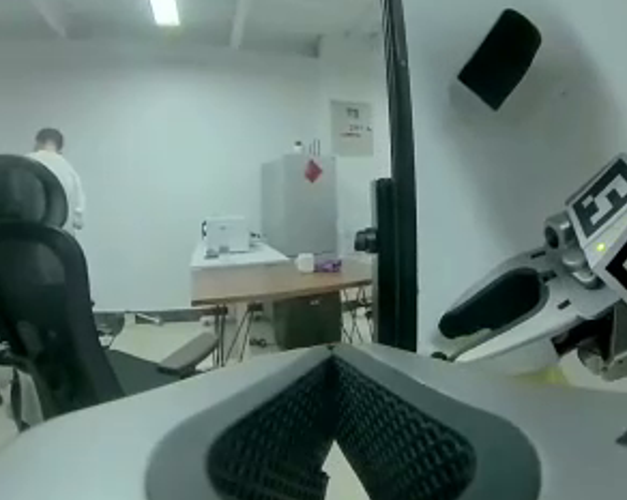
sensor-to-point 331,312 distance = 8 feet
sensor-to-point 269,187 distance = 10 feet
sensor-to-point 570,104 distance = 1 foot
sensor-to-point 241,48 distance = 10 feet
sensor-to-point 295,224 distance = 9 feet
